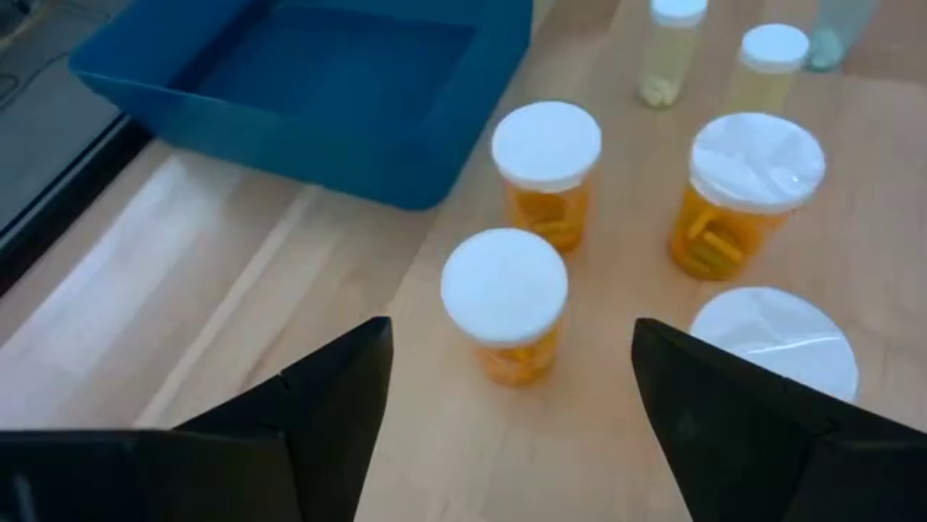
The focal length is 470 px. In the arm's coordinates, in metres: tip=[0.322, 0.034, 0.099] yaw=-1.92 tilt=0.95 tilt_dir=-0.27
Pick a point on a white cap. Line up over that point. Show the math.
White cap: at (503, 276)
Where the gripper would land: (522, 452)
Offset right in the picture ≈ -0.002 m
Offset up in the picture ≈ 0.045 m
Picture right, in the arm's axes = (cos(yaw), sin(yaw)) = (cos(-1.92), sin(-1.92)) = (-0.342, -0.940)
Picture up, in the arm's axes = (-sin(yaw), cos(yaw)) = (0.940, -0.342)
Move = offset right · picture right + offset up · picture up = -0.002 · (-0.342, -0.940) + 0.045 · (0.940, -0.342) = (0.043, -0.014) m
Goal = tip + move = (0.322, 0.034) + (0.043, -0.014) = (0.365, 0.020) m
Length of the move = √(0.043² + (-0.014)²) = 0.045 m
Lined up before the move (within 0.02 m)? 0.045 ≥ 0.02, so no
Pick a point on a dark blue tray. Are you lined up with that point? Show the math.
Dark blue tray: at (336, 93)
Where the gripper would land: (522, 452)
Offset right in the picture ≈ -0.118 m
Offset up in the picture ≈ 0.248 m
Picture right, in the arm's axes = (cos(yaw), sin(yaw)) = (cos(-1.92), sin(-1.92)) = (-0.342, -0.940)
Picture up, in the arm's axes = (-sin(yaw), cos(yaw)) = (0.940, -0.342)
Move = offset right · picture right + offset up · picture up = -0.118 · (-0.342, -0.940) + 0.248 · (0.940, -0.342) = (0.273, 0.026) m
Goal = tip + move = (0.322, 0.034) + (0.273, 0.026) = (0.595, 0.060) m
Length of the move = √(0.273² + 0.026²) = 0.274 m
Lined up (within 0.02 m)? 0.274 ≥ 0.02, so no
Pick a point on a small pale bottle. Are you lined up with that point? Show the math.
Small pale bottle: at (655, 86)
Where the gripper would land: (522, 452)
Offset right in the picture ≈ 0.093 m
Offset up in the picture ≈ 0.200 m
Picture right, in the arm's axes = (cos(yaw), sin(yaw)) = (cos(-1.92), sin(-1.92)) = (-0.342, -0.940)
Picture up, in the arm's axes = (-sin(yaw), cos(yaw)) = (0.940, -0.342)
Move = offset right · picture right + offset up · picture up = 0.093 · (-0.342, -0.940) + 0.200 · (0.940, -0.342) = (0.156, -0.156) m
Goal = tip + move = (0.322, 0.034) + (0.156, -0.156) = (0.478, -0.122) m
Length of the move = √(0.156² + (-0.156)²) = 0.221 m
Lined up (within 0.02 m)? 0.221 ≥ 0.02, so no
